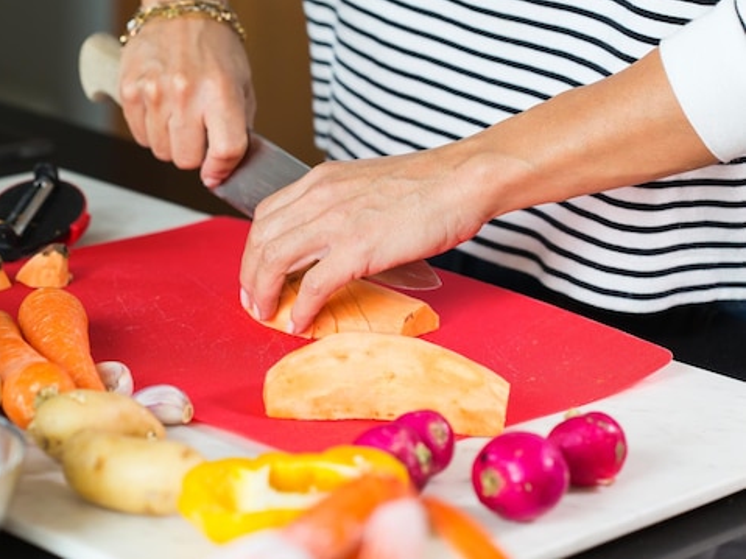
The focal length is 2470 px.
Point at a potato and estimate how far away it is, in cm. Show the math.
Pixel: (128, 471)
Edges: (63, 461), (182, 478)
Span in pixels = √((182 − 63)² + (478 − 461)²) = 120 px
True span ≈ 6.7 cm
Distance from the camera = focal length × true span ÷ span in pixels = 2470 × 6.7 ÷ 120 = 137.9 cm
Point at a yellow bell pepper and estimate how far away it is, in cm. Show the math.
Pixel: (271, 486)
Edges: (178, 509), (396, 458)
Span in pixels = √((396 − 178)² + (509 − 458)²) = 224 px
True span ≈ 11.8 cm
Distance from the camera = focal length × true span ÷ span in pixels = 2470 × 11.8 ÷ 224 = 130.1 cm
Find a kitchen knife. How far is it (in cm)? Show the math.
Pixel: (251, 165)
Edges: (80, 53), (435, 287)
Span in pixels = √((435 − 80)² + (287 − 53)²) = 425 px
True span ≈ 31.6 cm
Distance from the camera = focal length × true span ÷ span in pixels = 2470 × 31.6 ÷ 425 = 183.7 cm
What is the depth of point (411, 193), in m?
1.651
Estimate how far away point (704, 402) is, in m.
1.586
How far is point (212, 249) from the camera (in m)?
1.864
